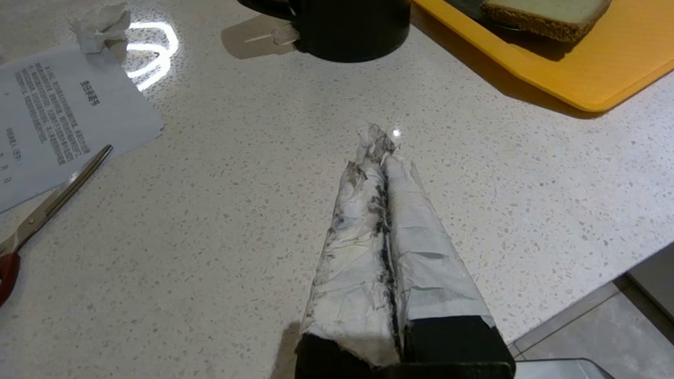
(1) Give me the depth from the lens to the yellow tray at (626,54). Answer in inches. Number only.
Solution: 16.9
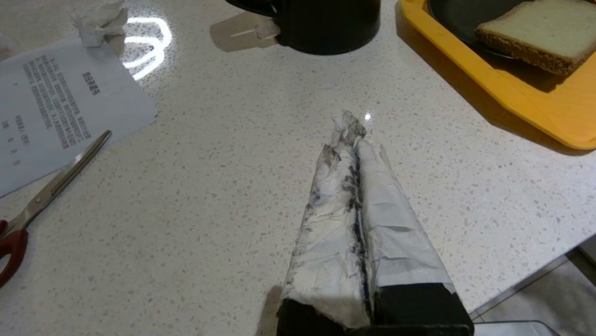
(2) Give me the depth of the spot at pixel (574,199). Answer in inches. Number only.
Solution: 11.7
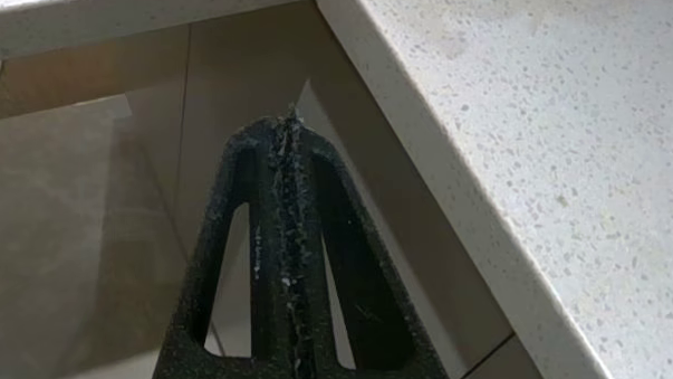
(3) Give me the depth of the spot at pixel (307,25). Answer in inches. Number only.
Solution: 19.3
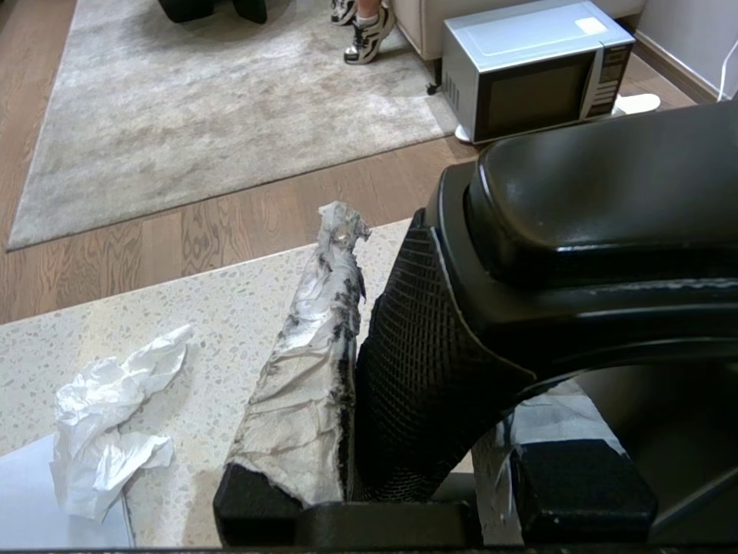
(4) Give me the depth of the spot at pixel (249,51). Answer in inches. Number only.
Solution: 95.4
